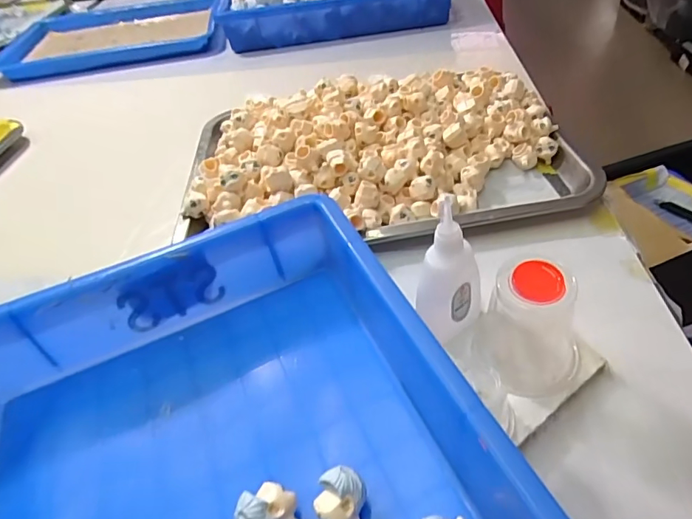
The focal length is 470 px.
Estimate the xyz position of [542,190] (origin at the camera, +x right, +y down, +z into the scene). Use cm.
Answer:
(17.2, -6.1, 39.5)

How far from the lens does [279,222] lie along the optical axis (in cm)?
32.0

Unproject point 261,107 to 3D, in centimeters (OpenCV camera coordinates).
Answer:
(-8.8, -16.2, 49.6)

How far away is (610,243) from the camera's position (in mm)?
337

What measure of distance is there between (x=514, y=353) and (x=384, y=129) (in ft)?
0.81

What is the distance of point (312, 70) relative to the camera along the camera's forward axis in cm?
67.8

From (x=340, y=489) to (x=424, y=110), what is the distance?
0.33m

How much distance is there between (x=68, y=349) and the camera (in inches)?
12.40

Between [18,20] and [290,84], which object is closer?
[290,84]

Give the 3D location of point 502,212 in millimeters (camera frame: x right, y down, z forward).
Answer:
(121, -37, 353)

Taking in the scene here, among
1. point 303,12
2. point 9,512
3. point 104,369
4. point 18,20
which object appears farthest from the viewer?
point 18,20

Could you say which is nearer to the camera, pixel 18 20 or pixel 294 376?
pixel 294 376

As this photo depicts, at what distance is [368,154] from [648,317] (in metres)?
0.24

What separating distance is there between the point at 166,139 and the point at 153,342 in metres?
0.50

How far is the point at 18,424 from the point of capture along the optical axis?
301mm

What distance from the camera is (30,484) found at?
0.27 m

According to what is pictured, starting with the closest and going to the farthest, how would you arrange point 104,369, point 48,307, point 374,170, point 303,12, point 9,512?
1. point 9,512
2. point 48,307
3. point 104,369
4. point 374,170
5. point 303,12

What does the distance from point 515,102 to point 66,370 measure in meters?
0.43

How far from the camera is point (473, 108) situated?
0.43 m

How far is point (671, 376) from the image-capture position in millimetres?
262

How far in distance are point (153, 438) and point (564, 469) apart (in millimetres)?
219

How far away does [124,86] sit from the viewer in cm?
69.0

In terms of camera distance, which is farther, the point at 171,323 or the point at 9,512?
the point at 171,323
